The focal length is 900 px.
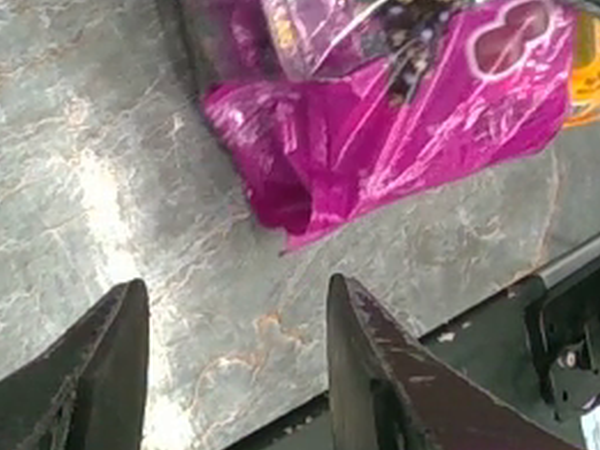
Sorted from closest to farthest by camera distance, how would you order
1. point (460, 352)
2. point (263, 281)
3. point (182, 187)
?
point (182, 187), point (263, 281), point (460, 352)

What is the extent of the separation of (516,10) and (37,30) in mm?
171

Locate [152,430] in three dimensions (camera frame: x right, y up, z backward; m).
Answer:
(-0.052, -0.073, -0.319)

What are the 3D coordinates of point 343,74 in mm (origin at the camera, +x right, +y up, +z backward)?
(15, 52, -309)

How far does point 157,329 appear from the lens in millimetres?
323

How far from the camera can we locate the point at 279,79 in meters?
0.31

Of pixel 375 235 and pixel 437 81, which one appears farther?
pixel 375 235

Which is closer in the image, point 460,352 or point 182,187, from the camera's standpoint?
point 182,187

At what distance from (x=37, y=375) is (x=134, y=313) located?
2.8 cm

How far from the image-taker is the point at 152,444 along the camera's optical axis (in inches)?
12.56

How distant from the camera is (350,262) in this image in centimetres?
40.2

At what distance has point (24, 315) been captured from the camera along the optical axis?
0.28 m

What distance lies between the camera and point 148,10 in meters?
0.33

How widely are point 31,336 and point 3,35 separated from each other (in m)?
0.10

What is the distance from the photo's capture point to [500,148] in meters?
0.37

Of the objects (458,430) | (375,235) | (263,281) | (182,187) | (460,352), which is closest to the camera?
(458,430)

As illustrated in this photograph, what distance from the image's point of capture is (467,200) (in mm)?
474

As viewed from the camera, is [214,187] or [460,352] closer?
[214,187]

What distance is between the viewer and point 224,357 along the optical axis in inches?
13.64

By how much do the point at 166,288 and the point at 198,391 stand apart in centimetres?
4.1

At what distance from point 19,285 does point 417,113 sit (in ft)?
0.50

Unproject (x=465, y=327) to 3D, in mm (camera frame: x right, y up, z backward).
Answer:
(83, -51, -464)

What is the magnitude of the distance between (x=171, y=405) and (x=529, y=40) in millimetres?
189
